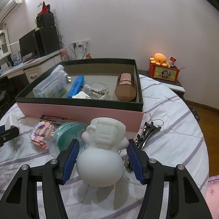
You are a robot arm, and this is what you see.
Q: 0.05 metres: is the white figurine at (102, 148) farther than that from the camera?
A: yep
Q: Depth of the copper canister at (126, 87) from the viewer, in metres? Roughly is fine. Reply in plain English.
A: From the lens, the copper canister at (126, 87) is about 0.20 metres away.
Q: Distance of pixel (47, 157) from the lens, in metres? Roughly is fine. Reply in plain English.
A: Relative to the camera, pixel (47, 157) sits at a depth of 0.13 metres.
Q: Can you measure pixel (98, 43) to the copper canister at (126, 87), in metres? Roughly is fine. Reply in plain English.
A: The copper canister at (126, 87) lies at a distance from pixel (98, 43) of about 1.18 metres.
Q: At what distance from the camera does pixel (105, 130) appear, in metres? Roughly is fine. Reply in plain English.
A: From the viewpoint of this photo, pixel (105, 130) is 0.09 metres away.
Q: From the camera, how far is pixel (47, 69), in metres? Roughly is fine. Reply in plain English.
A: The range from the camera to pixel (47, 69) is 0.94 metres.
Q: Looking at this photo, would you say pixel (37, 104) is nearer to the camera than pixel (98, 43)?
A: yep
